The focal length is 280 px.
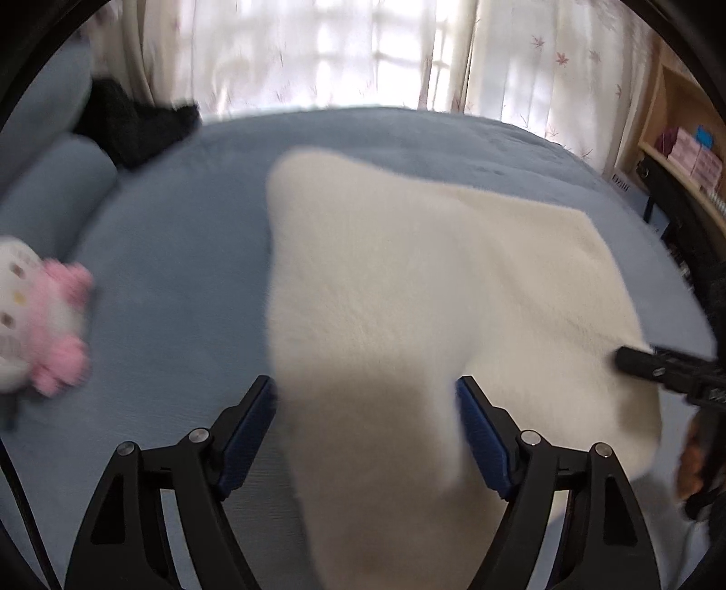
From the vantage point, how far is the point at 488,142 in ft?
1.918

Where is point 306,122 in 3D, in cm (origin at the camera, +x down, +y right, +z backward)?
(-45.4, -13.3, -57.1)

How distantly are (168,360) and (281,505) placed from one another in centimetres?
16.2

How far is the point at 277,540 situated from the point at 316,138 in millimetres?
625

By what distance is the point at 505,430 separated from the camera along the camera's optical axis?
7.8cm

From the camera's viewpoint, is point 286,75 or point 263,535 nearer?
point 263,535

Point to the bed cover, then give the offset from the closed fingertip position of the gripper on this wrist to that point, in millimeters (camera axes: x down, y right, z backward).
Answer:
[181,253], offset (-99, -216, -152)

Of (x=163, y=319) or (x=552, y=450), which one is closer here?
(x=552, y=450)

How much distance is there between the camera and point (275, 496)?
0.146m

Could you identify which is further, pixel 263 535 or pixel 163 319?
pixel 163 319

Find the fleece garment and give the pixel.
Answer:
(408, 295)

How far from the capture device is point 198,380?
204 millimetres

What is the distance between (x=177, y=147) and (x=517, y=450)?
774 millimetres

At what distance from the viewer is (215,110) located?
2.105 ft

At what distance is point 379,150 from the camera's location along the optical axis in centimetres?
46.8

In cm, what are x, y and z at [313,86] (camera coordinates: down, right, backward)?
(-69.0, -14.9, -66.6)

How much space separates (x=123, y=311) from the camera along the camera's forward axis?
0.763ft

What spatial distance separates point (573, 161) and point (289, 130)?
0.885m

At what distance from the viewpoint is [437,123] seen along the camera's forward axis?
0.628 m
